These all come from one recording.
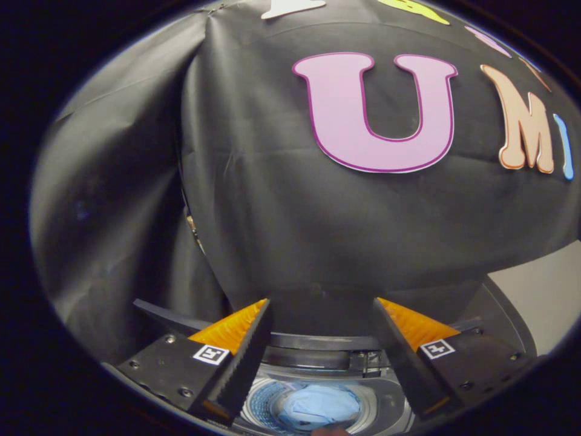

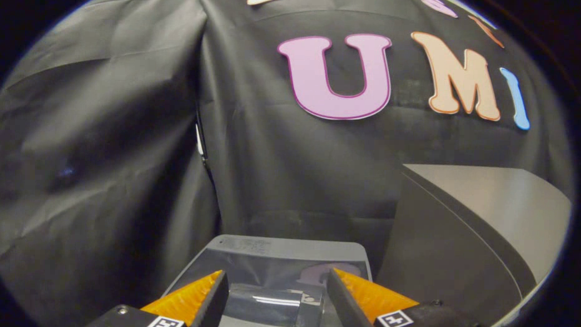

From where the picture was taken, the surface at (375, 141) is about 365 mm away.
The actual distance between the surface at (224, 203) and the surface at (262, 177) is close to 119 mm.
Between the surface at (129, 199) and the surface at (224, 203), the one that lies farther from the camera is the surface at (224, 203).
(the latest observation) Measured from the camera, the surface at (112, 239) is 232 mm away.
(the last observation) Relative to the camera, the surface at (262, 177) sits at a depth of 425 mm.
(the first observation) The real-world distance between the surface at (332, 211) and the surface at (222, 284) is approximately 296 mm.
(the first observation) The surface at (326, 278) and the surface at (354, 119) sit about 342 mm from each other.
